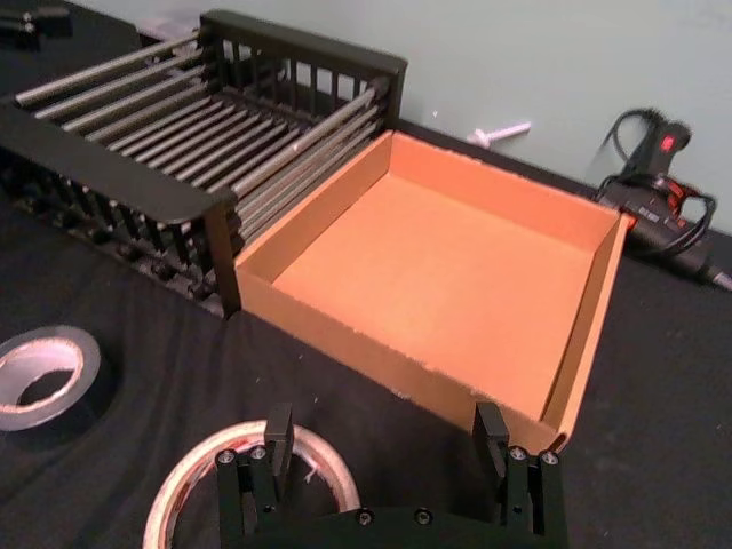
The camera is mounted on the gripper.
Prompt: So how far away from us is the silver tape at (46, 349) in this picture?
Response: 9.5 inches

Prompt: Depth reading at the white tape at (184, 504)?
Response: 8.2 inches

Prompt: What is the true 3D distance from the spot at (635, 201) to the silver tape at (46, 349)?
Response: 15.8 inches

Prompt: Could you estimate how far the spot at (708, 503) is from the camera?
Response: 8.9 inches

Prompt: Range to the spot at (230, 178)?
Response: 14.5 inches

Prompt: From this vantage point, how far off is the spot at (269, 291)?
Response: 10.2 inches

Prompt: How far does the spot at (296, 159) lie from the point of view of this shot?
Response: 12.2 inches

